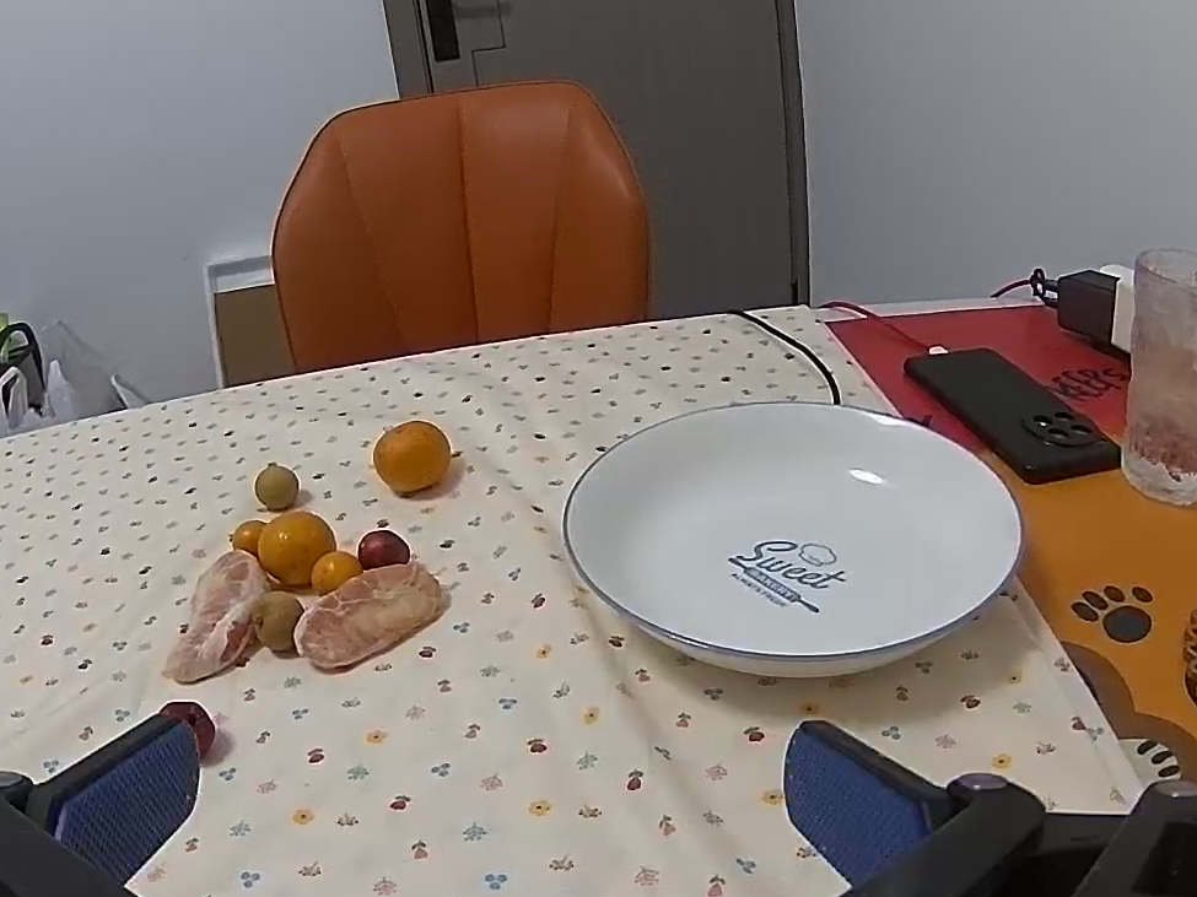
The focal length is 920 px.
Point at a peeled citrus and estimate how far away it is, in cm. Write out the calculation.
Location: (410, 457)
Edges: (376, 469), (450, 444)
Apparent size = √((450 - 376)² + (469 - 444)²) = 78 px
Physical size ≈ 4.5 cm
Depth = focal length · physical size / apparent size = 920 · 4.5 / 78 = 53.1 cm
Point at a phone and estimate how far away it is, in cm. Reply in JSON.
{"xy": [1017, 419], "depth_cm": 49.6}
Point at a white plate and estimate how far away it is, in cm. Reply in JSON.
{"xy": [771, 540], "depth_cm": 43.4}
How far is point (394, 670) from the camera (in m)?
0.40
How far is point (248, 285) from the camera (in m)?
1.98
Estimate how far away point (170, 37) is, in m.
1.78
